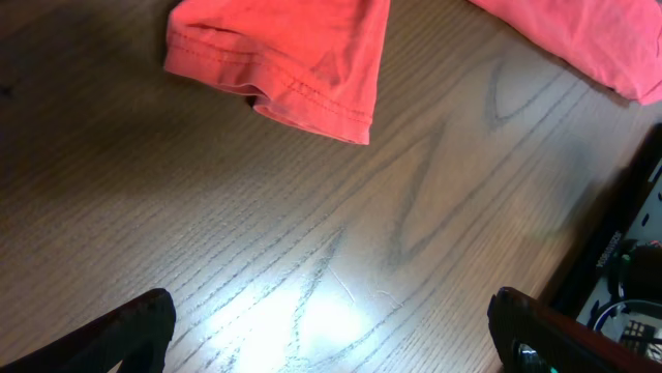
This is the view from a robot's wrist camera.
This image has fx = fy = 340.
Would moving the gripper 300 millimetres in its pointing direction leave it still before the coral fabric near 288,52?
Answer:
No
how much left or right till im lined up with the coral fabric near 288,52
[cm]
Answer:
Left 2.5 centimetres
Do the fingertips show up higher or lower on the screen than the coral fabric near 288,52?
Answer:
Lower
